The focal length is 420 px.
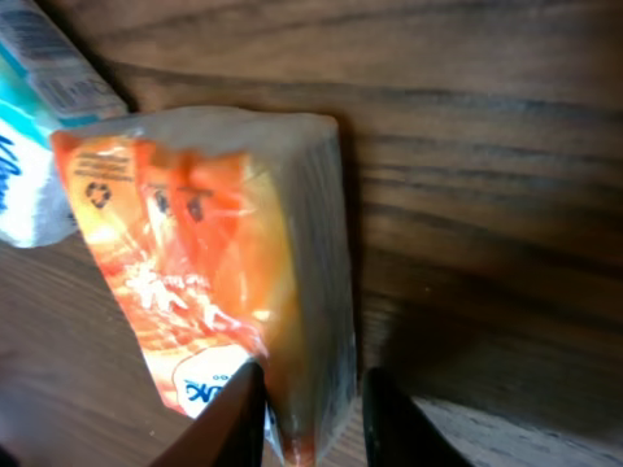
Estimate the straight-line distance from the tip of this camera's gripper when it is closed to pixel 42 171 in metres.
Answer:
0.079

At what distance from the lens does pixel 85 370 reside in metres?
0.207

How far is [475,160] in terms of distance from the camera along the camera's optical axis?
68 mm

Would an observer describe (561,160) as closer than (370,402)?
Yes

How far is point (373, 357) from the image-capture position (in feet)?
0.324

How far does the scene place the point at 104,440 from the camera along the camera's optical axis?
236 mm

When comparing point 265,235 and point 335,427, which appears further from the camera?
point 335,427

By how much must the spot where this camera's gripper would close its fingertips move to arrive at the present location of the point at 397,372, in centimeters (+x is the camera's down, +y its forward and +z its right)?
(-0.2, 0.2, 1.9)

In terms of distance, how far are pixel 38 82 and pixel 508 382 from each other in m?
0.117

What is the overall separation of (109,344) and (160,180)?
133mm

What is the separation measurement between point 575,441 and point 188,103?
0.107 meters

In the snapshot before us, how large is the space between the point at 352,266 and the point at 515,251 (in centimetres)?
3.3

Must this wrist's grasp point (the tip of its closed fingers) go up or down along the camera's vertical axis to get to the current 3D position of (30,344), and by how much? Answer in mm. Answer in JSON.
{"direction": "down", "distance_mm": 28}

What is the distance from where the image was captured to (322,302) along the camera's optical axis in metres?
0.078

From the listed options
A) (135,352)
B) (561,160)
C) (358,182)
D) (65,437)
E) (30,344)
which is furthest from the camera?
(65,437)

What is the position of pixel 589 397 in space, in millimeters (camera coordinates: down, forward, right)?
(29, 74, 50)

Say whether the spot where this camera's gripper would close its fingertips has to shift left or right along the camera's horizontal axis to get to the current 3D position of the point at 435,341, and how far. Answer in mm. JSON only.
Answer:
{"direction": "right", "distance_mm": 25}

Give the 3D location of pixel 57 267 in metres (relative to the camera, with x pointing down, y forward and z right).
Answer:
(0.014, 0.174, -0.105)

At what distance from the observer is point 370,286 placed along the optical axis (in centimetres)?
9.1

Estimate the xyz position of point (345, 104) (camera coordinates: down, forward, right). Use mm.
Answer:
(-24, 76, 6)

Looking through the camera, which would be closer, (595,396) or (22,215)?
(595,396)

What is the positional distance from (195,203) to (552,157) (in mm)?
56

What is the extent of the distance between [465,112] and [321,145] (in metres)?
0.024

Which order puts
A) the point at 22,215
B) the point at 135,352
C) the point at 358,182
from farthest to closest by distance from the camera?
the point at 135,352
the point at 22,215
the point at 358,182

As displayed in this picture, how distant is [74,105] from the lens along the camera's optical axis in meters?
0.095

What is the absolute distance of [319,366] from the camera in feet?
0.265

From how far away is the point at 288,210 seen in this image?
67 mm
